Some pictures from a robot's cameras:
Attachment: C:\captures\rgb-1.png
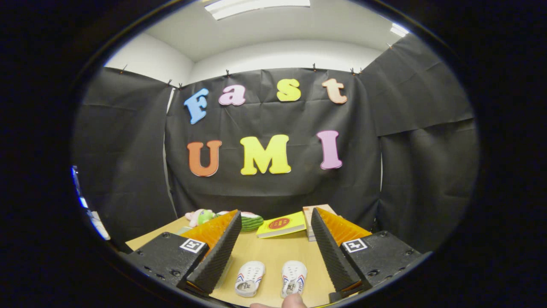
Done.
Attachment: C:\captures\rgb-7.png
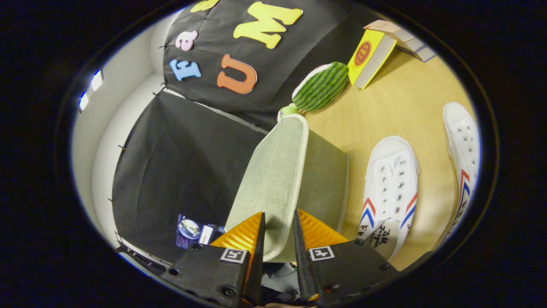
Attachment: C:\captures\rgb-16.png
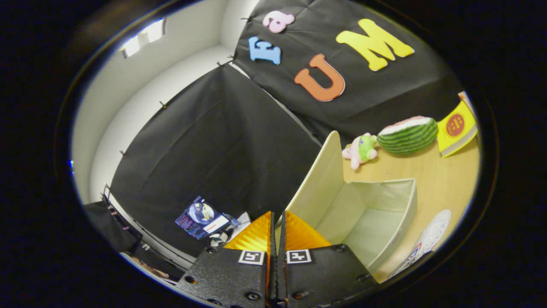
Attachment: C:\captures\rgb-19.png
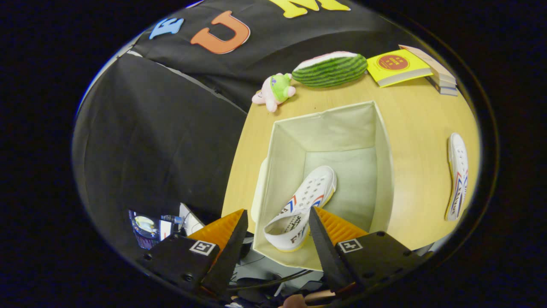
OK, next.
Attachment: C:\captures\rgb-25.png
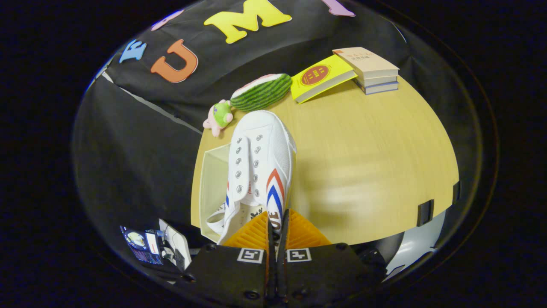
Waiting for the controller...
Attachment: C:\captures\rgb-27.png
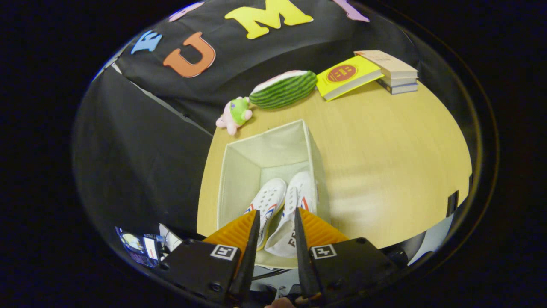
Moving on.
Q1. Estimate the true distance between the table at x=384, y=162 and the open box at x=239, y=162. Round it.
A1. about 15 inches

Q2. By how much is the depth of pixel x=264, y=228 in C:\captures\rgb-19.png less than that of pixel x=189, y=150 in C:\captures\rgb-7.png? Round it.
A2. 31 inches

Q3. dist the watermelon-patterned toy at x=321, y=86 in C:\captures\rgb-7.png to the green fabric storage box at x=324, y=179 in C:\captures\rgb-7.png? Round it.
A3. about 15 inches

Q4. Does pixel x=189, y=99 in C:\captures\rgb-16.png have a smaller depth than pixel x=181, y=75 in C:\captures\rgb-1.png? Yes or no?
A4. yes

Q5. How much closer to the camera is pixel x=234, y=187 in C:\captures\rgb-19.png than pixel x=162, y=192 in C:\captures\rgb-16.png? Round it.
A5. 12 inches

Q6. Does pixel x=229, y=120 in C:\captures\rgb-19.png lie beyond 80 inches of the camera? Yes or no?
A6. no

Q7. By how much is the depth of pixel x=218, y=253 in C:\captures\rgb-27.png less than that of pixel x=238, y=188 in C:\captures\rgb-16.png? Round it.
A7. 39 inches

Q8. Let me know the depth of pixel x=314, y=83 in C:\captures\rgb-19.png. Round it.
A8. about 17 inches

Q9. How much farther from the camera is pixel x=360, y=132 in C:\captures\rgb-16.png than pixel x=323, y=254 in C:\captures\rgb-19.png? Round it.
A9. 28 inches

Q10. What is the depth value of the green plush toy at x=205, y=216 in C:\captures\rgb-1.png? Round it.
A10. about 29 inches

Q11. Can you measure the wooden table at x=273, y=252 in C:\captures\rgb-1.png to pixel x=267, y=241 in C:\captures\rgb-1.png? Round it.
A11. about 4 inches

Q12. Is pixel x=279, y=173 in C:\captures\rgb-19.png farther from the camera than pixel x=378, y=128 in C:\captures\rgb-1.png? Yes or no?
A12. no

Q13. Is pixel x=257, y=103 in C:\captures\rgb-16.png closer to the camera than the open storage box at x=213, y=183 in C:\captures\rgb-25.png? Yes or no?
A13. no

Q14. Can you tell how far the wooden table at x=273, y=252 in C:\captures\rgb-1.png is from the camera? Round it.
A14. about 20 inches

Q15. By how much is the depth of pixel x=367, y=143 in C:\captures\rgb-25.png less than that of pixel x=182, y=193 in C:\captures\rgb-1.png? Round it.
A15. 26 inches

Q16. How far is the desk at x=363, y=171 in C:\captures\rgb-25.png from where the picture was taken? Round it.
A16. about 13 inches

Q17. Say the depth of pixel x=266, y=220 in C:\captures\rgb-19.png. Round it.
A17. about 9 inches

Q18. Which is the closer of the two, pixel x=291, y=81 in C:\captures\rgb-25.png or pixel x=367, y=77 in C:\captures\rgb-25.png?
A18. pixel x=367, y=77 in C:\captures\rgb-25.png

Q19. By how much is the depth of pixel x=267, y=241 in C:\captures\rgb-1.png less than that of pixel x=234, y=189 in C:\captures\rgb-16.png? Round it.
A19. 18 inches

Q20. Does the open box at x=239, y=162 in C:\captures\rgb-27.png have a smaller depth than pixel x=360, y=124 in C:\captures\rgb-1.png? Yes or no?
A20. yes

